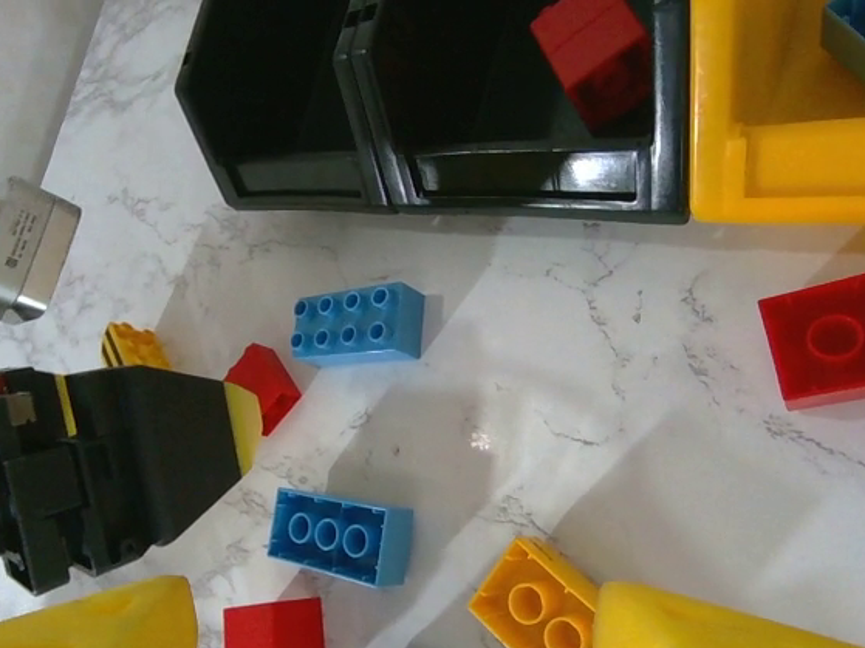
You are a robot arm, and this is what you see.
**Question:** From the camera's view, is it false that the yellow brick at (547, 620) is to the right of the gripper?
**Answer:** No

**Question:** To put a marker next to the overturned blue brick at (341, 535) on the side nearest the yellow brick at (547, 620), should it go on the left or right of the overturned blue brick at (341, 535) in the photo?
**Answer:** Right

